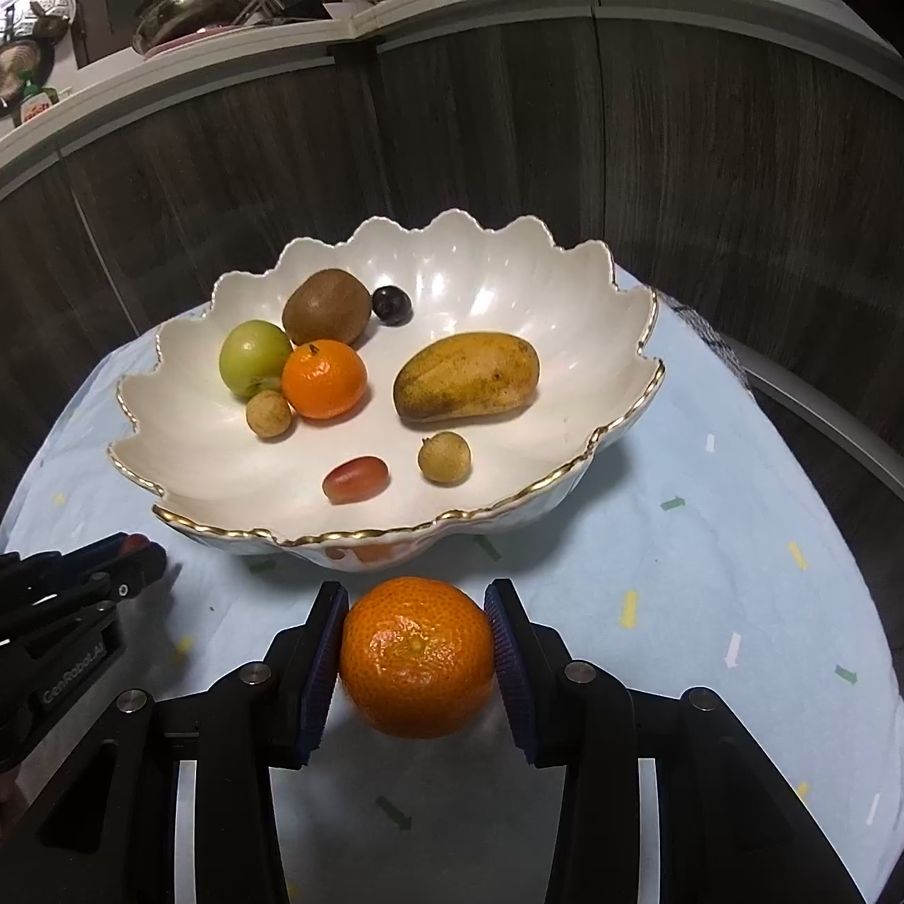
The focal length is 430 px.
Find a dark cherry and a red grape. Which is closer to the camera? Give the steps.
Dark cherry: pixel (392, 303), depth ≈ 27.8 cm
Red grape: pixel (355, 479), depth ≈ 18.7 cm
Comparison: 18.7 < 27.8
Closer to the camera: red grape
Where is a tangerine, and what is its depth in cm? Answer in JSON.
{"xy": [416, 658], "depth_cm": 9.1}
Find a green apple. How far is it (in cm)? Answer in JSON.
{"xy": [253, 355], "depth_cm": 22.9}
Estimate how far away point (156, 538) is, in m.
0.206
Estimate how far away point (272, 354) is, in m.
0.232
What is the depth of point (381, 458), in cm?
21.0
